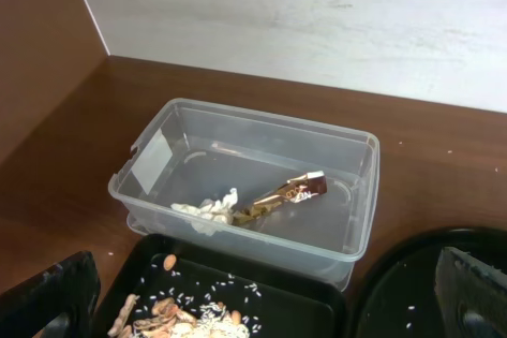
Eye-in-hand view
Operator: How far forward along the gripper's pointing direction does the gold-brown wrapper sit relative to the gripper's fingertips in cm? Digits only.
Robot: 35.2
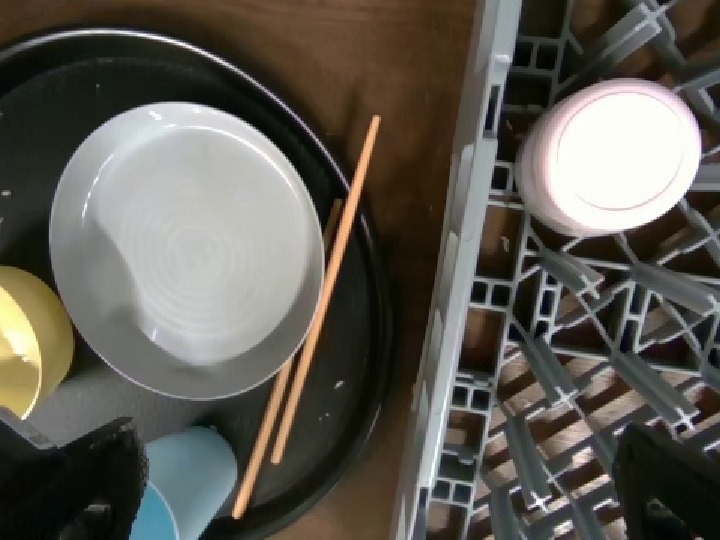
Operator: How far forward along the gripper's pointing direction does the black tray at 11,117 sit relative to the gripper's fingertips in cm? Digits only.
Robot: 26.3
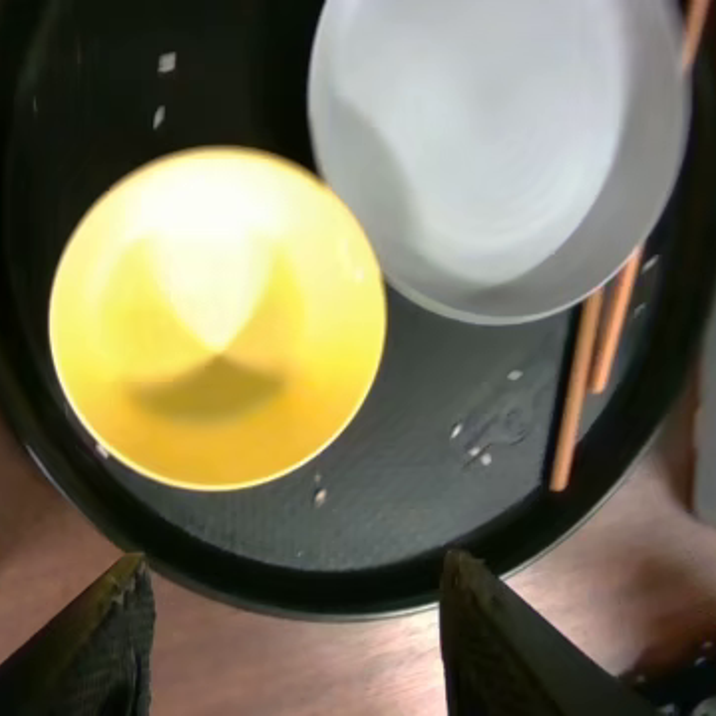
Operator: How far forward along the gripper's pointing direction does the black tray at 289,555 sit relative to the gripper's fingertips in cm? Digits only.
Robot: 16.0
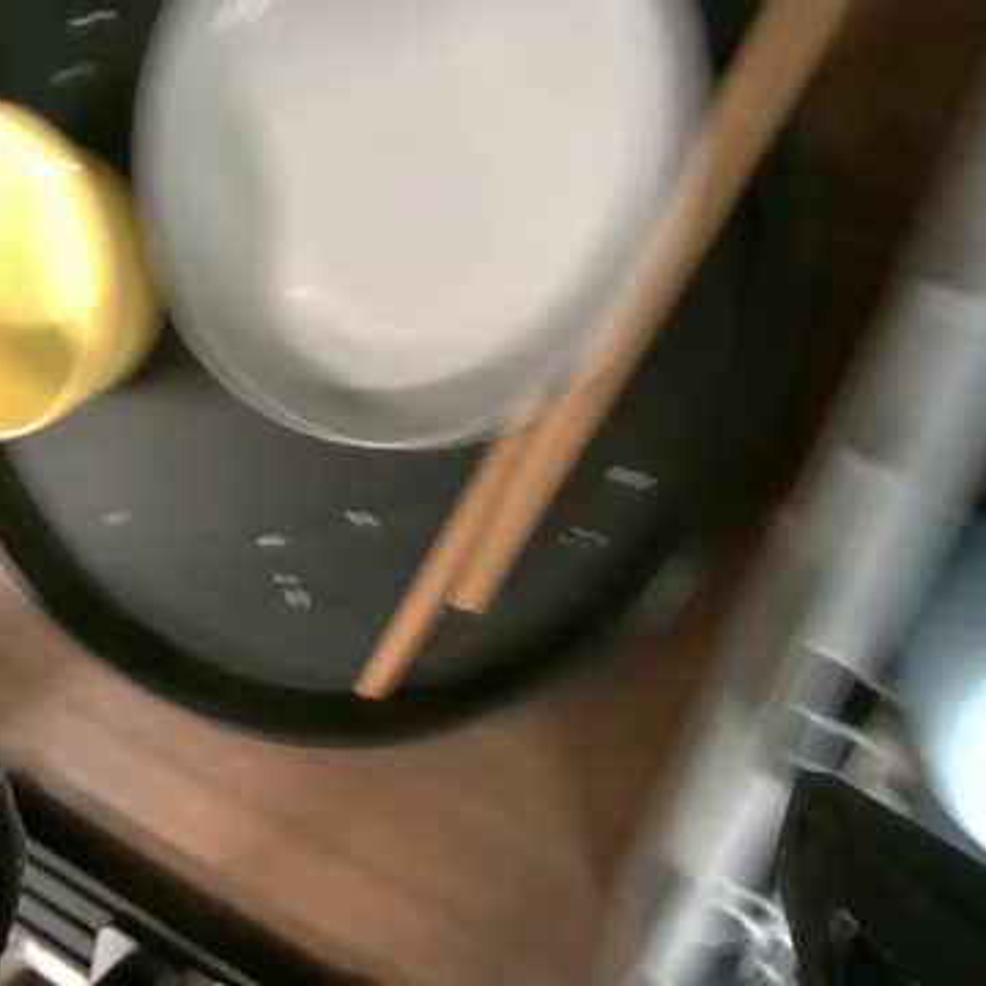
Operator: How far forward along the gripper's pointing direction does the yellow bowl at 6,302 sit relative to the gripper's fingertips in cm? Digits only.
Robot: 30.6
